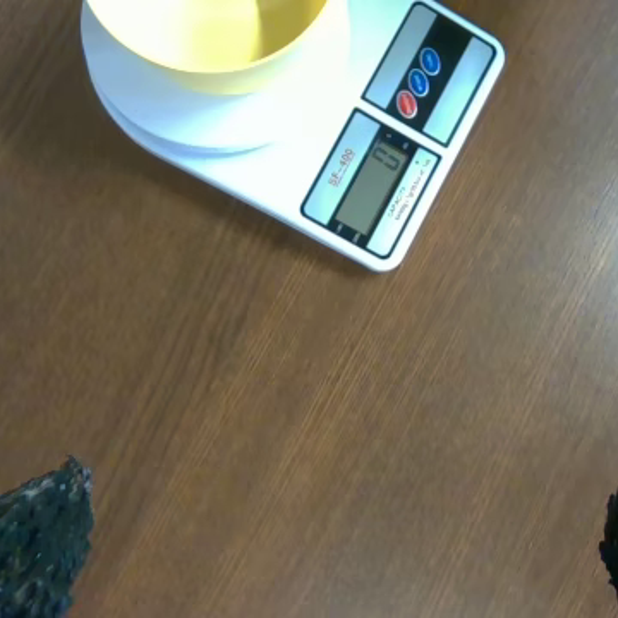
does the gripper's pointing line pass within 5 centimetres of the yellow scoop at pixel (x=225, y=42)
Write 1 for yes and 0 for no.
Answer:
0
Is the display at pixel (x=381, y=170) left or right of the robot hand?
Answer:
right
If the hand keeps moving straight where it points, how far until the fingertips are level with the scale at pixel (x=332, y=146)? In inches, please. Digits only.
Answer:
9.5
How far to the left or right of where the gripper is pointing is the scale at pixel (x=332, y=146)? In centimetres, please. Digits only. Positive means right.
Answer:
-1.4
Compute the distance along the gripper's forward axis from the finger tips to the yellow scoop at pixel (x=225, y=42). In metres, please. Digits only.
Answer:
0.251
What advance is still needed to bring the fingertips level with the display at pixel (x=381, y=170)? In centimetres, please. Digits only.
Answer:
24.0
